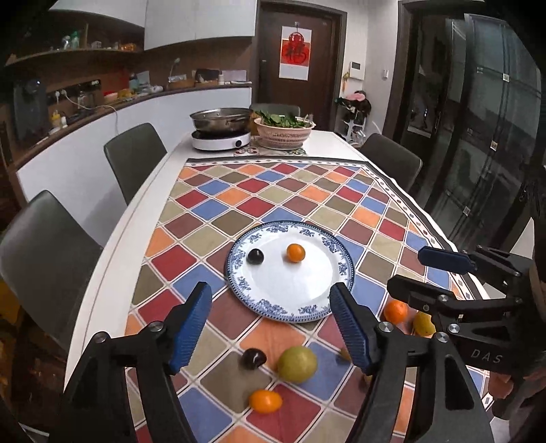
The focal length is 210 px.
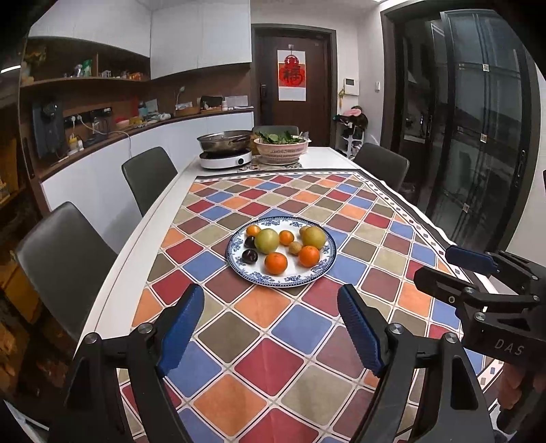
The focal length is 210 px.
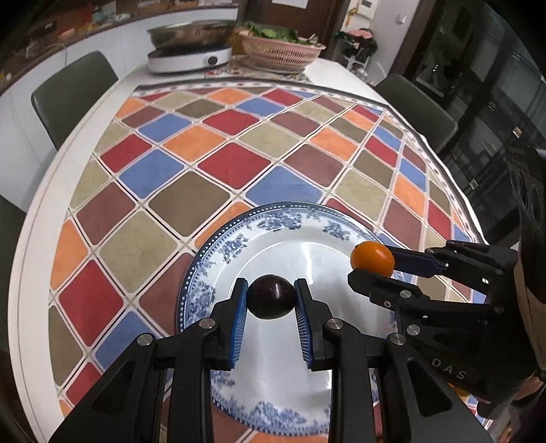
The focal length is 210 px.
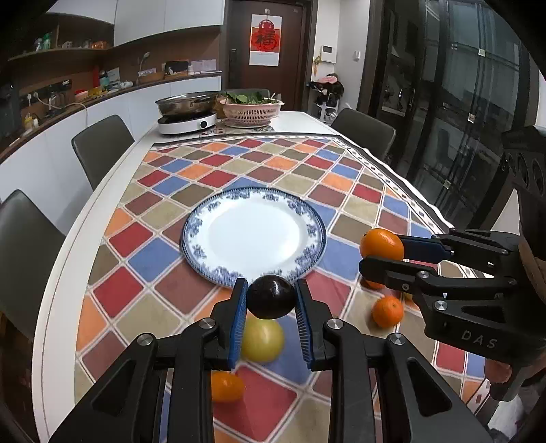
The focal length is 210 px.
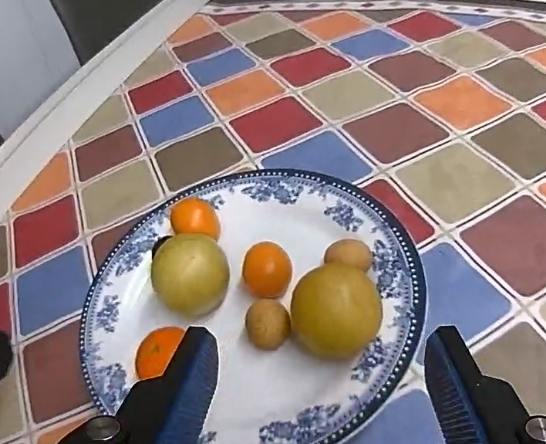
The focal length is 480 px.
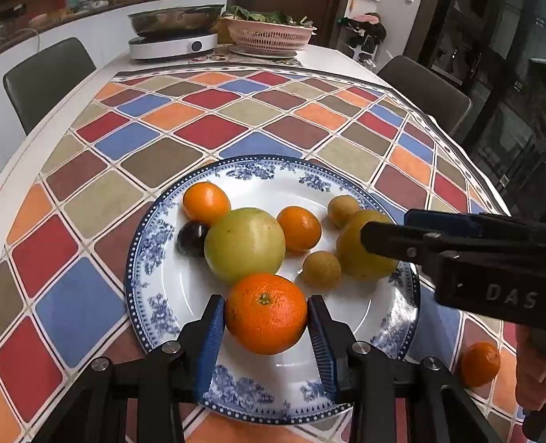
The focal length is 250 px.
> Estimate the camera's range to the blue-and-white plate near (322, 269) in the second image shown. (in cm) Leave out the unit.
36.5
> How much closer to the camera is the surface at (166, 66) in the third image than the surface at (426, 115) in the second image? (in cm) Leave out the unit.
150.1
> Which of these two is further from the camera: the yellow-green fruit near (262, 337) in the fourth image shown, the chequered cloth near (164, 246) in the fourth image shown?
chequered cloth
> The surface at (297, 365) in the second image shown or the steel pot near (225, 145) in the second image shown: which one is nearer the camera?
surface at (297, 365) in the second image shown
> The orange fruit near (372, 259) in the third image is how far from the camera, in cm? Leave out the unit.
12.9
